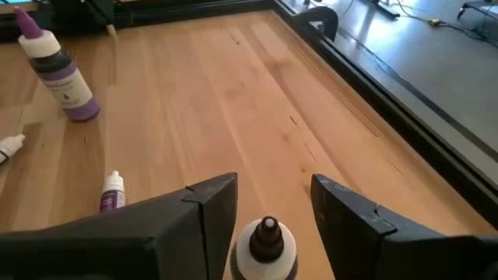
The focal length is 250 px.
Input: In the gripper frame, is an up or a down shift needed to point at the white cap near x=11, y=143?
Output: down
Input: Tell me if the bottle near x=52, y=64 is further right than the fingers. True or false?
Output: false
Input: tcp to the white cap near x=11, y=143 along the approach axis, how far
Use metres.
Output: 0.142 m
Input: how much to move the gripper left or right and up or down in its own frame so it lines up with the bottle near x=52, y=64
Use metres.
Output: left: 0.209 m; up: 0.039 m
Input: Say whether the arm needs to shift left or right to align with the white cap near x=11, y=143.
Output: left
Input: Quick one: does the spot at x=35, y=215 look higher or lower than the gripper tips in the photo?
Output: lower
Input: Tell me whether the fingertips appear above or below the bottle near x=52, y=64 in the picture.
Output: below
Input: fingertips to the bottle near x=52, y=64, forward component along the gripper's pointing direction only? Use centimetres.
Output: 15.9 cm
